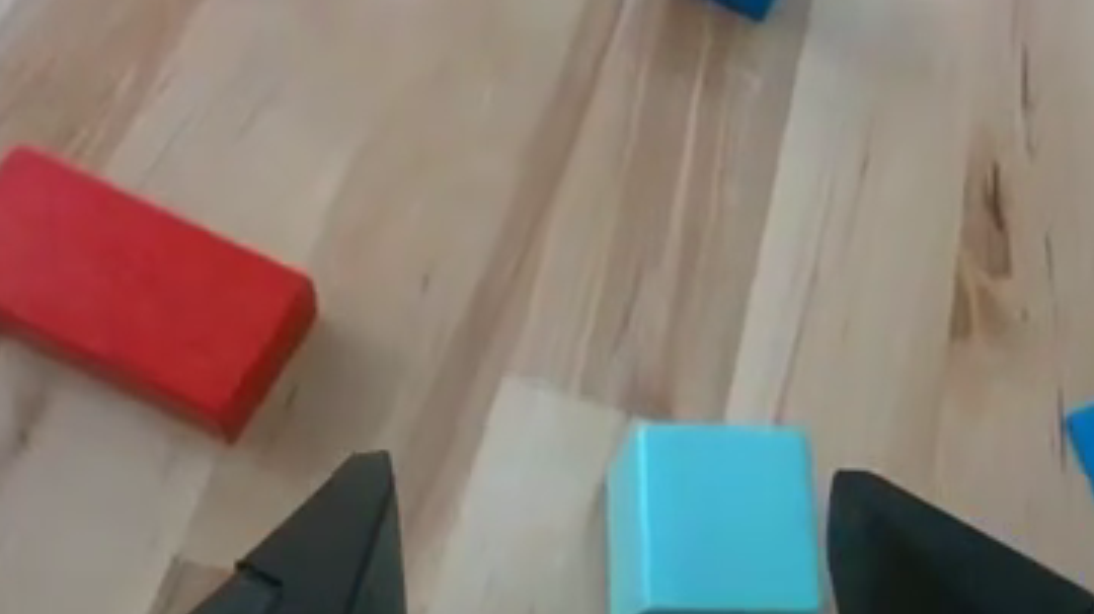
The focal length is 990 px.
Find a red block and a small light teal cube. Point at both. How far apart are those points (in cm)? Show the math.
Red block: at (89, 275), depth ≈ 16.9 cm
Small light teal cube: at (709, 481), depth ≈ 15.7 cm
Offset across the image ≈ 11.1 cm
Depth offset = 16.9 − 15.7 = 1.2 cm
Total distance = √(offset across the image² + depth offset²) = √(11.1² + 1.2²) = 11.2 cm
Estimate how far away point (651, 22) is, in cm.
23.2
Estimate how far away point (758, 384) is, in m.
0.198
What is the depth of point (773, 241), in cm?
21.3
